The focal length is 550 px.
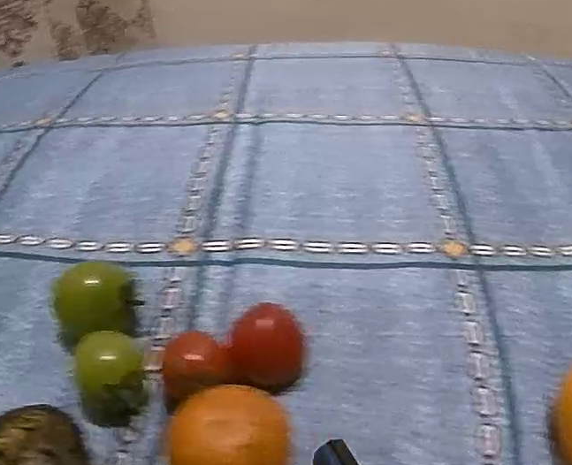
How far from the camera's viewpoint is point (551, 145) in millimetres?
319

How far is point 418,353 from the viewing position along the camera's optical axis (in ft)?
0.671

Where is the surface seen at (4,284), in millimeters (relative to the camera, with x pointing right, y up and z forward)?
(-132, -23, 233)

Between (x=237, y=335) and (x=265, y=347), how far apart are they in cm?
1.1

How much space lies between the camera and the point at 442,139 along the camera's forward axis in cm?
32.8

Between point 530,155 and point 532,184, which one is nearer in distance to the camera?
point 532,184

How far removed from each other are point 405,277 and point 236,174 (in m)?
0.112

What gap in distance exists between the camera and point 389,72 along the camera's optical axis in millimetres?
419

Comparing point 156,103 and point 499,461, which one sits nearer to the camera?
point 499,461

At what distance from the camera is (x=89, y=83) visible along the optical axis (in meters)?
0.422

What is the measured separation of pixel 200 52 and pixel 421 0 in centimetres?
70.0

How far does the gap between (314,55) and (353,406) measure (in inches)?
13.35

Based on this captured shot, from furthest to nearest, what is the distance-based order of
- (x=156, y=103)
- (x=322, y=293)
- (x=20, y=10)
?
(x=20, y=10)
(x=156, y=103)
(x=322, y=293)

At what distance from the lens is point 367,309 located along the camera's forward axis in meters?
0.223

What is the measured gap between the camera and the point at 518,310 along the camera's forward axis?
0.220m

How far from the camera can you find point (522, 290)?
22.9 centimetres

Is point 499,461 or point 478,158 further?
point 478,158

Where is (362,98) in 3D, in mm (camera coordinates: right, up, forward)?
(57, 94, 376)

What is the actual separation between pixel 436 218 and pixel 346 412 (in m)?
0.119

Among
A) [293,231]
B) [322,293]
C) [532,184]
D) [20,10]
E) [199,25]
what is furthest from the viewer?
[199,25]

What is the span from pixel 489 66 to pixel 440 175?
195 millimetres

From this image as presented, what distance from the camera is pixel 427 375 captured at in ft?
0.643

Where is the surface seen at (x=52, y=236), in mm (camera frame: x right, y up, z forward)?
(-118, 0, 260)
